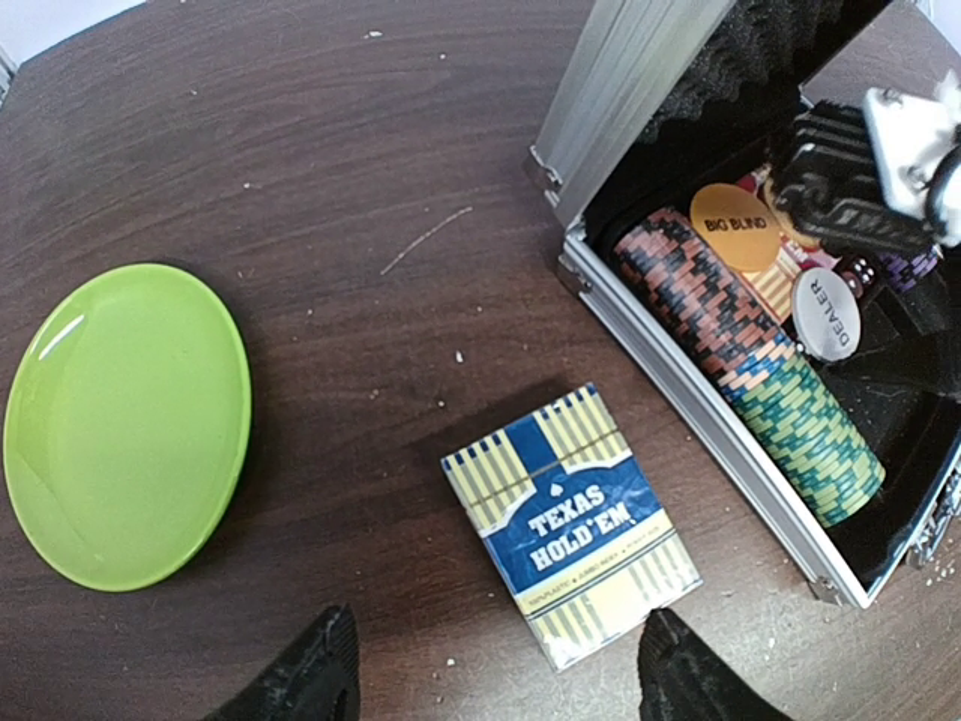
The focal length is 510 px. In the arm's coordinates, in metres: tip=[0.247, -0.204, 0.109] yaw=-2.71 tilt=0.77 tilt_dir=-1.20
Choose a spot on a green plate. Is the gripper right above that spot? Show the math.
Green plate: pixel (128, 427)
Where the gripper would land: (481, 594)
Error right in the image: about -0.167 m
Error up in the image: about 0.059 m
Image right, in the arm's axes = (cos(yaw), sin(yaw)) = (cos(-2.71), sin(-2.71)) = (-0.908, -0.418)
Image up, in the arm's axes = (-sin(yaw), cos(yaw)) = (0.418, -0.908)
Move = error right * image right + error up * image up = -0.167 * (-0.908, -0.418) + 0.059 * (0.418, -0.908) = (0.176, 0.016) m
Goal = tip + move = (0.247, -0.204) + (0.176, 0.016) = (0.423, -0.188) m
Length of the move = sqrt(0.176^2 + 0.016^2) = 0.177 m
Lined up (within 0.02 m)? 0.177 >= 0.02, so no
